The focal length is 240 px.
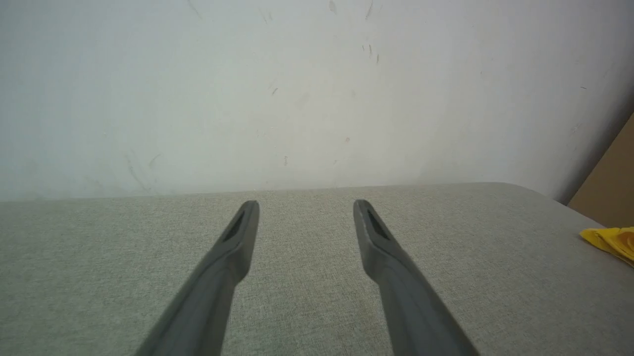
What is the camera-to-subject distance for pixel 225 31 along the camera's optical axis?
352 mm

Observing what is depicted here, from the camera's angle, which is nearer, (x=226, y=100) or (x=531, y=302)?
(x=531, y=302)

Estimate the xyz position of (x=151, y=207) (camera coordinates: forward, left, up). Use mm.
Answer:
(284, 191, -43)

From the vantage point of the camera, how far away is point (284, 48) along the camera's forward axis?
384mm

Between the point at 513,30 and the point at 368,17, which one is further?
the point at 513,30

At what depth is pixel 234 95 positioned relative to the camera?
0.399m

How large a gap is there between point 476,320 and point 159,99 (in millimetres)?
470

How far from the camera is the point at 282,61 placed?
39.3cm

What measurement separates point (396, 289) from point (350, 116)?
43.5cm

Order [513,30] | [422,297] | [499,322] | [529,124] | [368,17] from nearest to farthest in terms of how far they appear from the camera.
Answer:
[422,297] < [499,322] < [368,17] < [513,30] < [529,124]

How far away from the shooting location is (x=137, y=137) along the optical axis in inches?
15.39

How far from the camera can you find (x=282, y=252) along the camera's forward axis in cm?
23.2

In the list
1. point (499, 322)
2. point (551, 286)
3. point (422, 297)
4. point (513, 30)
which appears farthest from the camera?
point (513, 30)

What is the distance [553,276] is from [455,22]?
1.416ft

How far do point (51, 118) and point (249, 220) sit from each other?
458 millimetres

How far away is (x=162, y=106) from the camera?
0.378 metres

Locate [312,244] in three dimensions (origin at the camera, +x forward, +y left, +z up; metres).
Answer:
(0.246, 0.003, -0.074)

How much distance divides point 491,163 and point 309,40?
0.591 meters

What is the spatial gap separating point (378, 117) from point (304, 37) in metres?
0.207

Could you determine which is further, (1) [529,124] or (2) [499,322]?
(1) [529,124]

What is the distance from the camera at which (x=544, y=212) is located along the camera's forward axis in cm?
37.5

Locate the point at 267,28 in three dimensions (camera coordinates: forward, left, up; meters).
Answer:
(0.364, 0.071, 0.216)

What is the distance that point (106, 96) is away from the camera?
351mm
